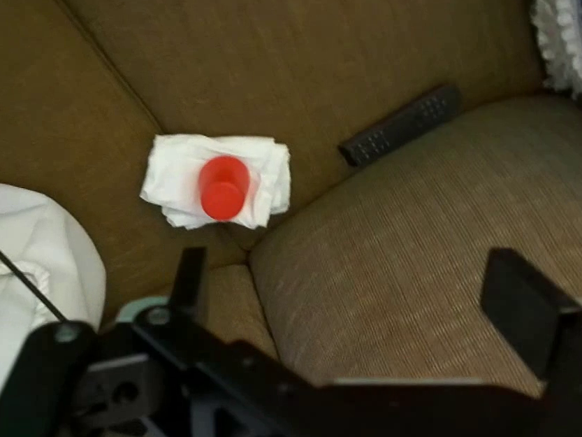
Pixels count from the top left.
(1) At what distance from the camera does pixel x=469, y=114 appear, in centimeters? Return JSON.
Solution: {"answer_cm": 75.2}
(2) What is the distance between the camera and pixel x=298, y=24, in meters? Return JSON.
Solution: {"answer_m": 0.671}
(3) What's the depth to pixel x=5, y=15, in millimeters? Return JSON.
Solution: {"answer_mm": 615}
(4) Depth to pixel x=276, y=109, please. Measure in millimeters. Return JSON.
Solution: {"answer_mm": 725}
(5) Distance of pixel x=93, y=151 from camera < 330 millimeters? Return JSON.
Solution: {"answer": false}
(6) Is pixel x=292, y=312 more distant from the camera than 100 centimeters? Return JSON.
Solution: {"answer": false}
